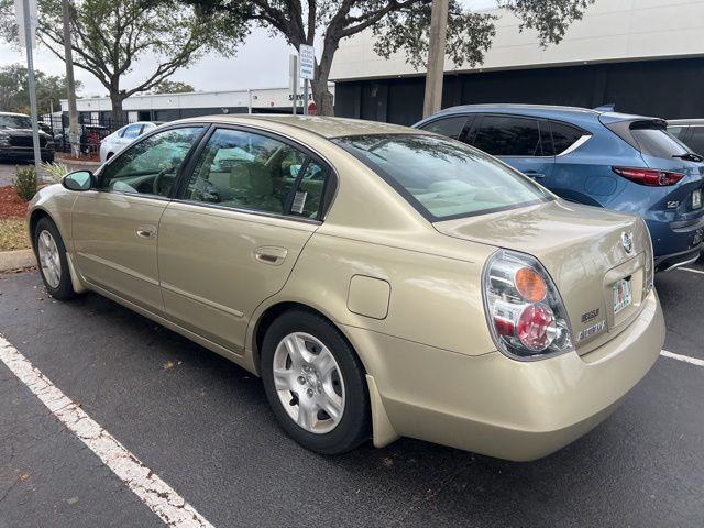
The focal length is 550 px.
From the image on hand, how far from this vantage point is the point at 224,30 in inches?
750

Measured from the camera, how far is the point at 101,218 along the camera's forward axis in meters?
3.79

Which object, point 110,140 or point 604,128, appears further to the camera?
point 110,140

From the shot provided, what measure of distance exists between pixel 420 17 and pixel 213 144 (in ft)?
53.7

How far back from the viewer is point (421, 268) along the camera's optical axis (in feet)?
6.99

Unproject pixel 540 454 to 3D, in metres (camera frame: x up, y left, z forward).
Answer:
(-0.70, -0.69, 2.02)

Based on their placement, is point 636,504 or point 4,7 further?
point 4,7

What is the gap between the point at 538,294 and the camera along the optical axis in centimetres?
201

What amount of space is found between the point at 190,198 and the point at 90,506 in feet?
5.52

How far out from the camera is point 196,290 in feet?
10.0

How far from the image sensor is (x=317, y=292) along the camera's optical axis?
7.81 feet

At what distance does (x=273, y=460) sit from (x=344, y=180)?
1342 millimetres

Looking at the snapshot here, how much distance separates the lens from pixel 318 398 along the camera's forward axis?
8.38 ft

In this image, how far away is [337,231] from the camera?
2.44 metres

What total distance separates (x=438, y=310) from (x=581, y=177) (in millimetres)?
3374

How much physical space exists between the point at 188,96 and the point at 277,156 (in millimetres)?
42016

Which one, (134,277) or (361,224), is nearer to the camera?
(361,224)

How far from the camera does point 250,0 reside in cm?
1647

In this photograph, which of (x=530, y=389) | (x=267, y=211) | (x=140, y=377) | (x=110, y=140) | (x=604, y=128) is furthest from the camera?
(x=110, y=140)

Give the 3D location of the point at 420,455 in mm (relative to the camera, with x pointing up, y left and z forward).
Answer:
(-920, -330, 2641)

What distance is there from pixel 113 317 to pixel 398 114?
23814mm

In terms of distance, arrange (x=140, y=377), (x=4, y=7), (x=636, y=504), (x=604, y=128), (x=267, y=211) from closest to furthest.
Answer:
(x=636, y=504)
(x=267, y=211)
(x=140, y=377)
(x=604, y=128)
(x=4, y=7)

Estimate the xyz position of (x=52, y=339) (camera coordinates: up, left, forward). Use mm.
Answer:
(-530, 2107, 3873)
